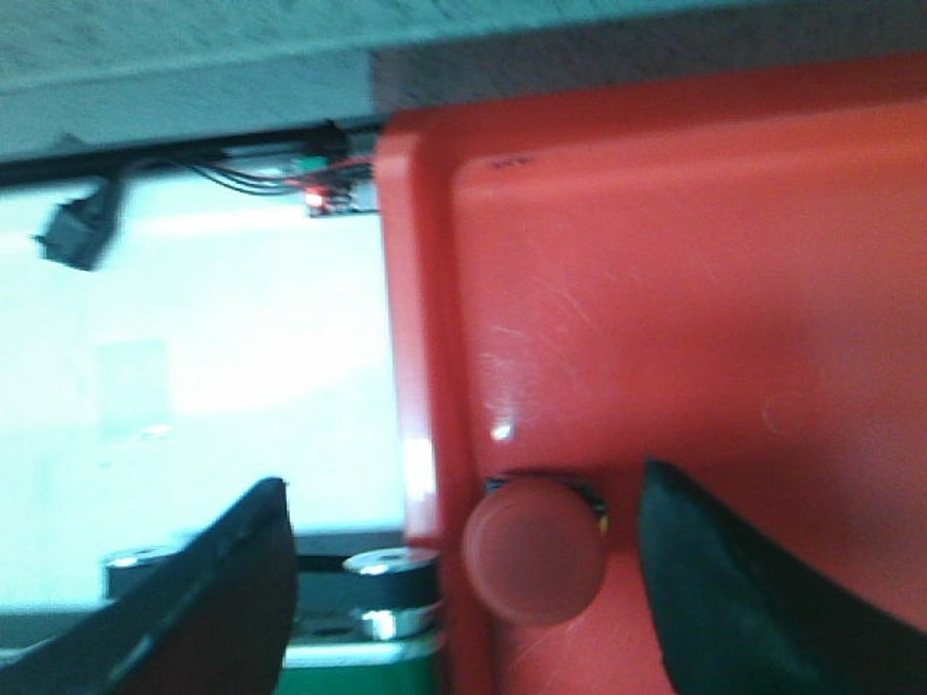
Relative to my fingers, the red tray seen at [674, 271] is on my right.
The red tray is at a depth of twenty-six centimetres.
